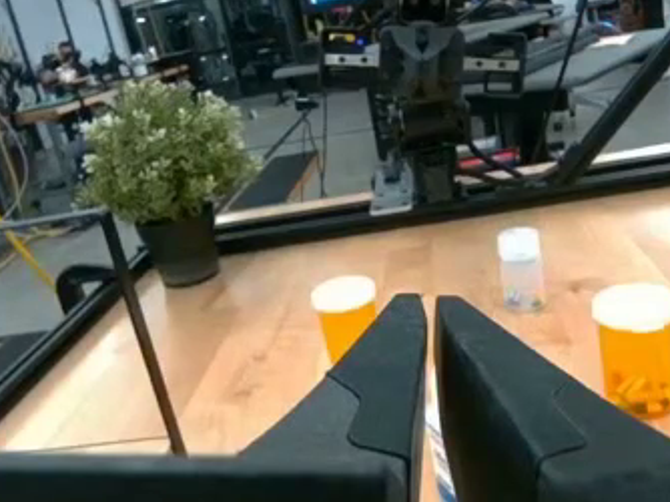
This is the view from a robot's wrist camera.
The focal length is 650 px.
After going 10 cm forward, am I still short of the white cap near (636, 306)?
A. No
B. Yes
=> B.
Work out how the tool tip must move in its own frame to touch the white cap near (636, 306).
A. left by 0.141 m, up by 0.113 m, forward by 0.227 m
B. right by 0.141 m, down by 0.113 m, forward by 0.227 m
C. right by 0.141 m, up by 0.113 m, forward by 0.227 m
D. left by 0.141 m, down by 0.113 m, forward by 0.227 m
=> B.
